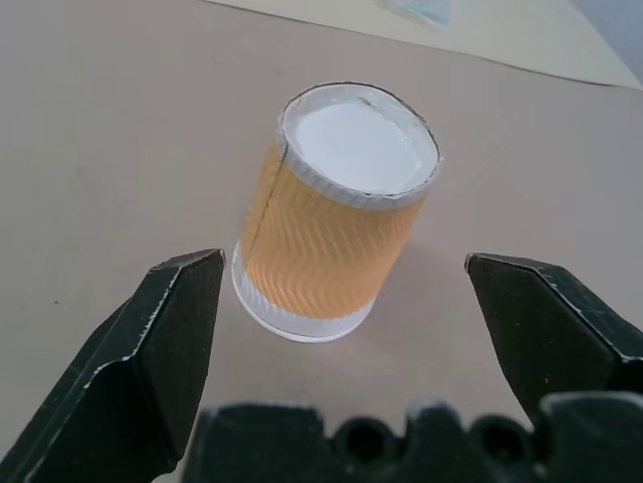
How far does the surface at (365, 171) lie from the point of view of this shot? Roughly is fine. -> 13 cm or so.
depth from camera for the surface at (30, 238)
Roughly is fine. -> The camera is 17 cm from the surface at (30, 238).
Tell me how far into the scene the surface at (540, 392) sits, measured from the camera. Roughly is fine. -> Somewhere near 7 cm.
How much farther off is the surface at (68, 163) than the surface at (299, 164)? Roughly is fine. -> Looks like 7 cm.
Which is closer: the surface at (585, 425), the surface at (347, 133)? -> It's the surface at (585, 425).
